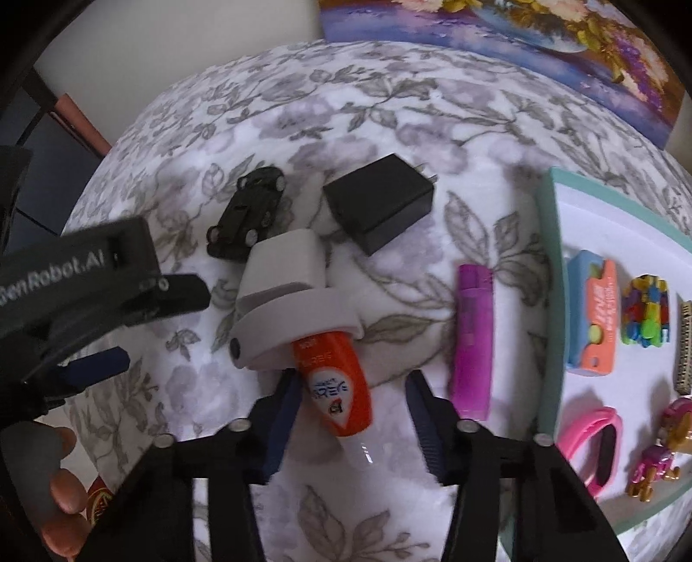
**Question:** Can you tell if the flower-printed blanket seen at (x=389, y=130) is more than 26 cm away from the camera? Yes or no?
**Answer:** no

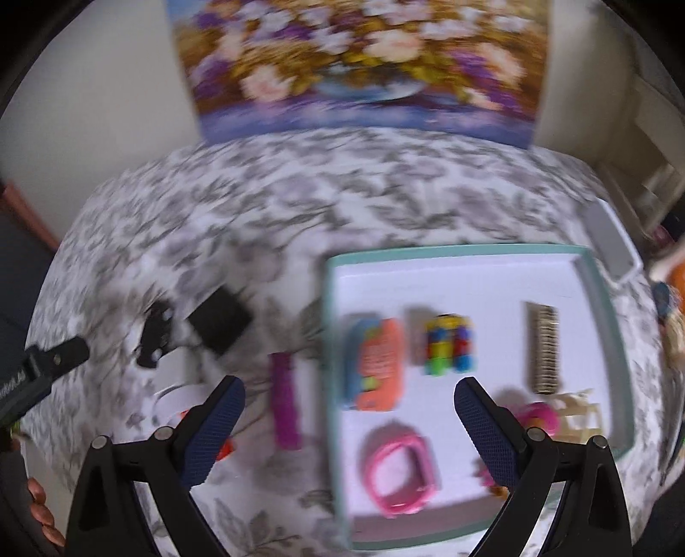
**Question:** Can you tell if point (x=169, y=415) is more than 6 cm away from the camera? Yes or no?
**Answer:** yes

